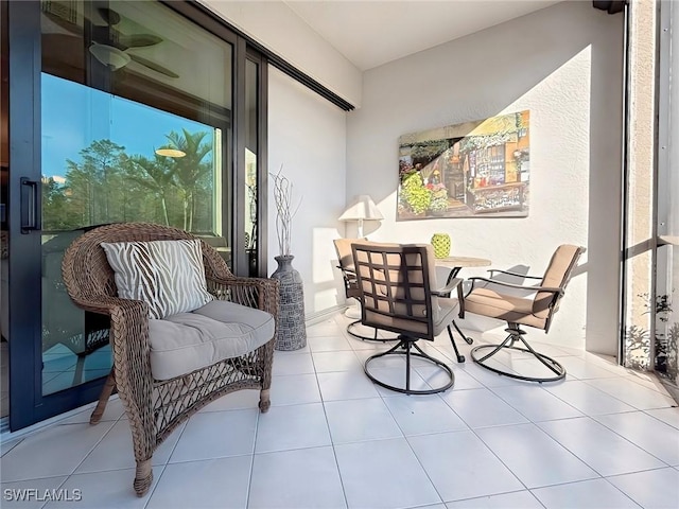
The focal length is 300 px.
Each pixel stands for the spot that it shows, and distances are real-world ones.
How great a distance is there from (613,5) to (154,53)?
3359mm

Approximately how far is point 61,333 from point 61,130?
1057 mm

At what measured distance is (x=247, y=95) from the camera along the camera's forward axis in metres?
2.54

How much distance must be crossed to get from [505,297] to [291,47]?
9.18ft

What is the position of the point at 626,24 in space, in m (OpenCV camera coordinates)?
(2.12, -1.70, 2.24)

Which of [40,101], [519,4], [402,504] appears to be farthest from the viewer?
[519,4]

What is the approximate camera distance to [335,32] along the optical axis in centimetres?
301

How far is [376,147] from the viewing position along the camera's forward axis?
369cm

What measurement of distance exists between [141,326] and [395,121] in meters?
3.33

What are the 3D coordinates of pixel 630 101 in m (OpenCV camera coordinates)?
(2.11, -1.11, 2.19)

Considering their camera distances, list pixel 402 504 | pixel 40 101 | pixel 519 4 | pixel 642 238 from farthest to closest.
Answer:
pixel 519 4 → pixel 642 238 → pixel 40 101 → pixel 402 504

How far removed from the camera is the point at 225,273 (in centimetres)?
192

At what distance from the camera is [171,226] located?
2.00 meters

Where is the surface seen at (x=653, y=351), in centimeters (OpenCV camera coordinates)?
(220, 68, 212)

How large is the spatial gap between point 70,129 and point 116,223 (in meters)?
0.51

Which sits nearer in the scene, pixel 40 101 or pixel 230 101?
pixel 40 101

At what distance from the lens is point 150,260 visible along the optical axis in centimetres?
156

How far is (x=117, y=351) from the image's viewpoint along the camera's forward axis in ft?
3.57

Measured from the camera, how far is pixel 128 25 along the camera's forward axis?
180cm

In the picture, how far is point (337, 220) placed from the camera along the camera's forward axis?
12.5 ft

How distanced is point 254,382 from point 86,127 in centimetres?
165

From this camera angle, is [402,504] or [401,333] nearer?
[402,504]

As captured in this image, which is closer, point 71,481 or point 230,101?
point 71,481
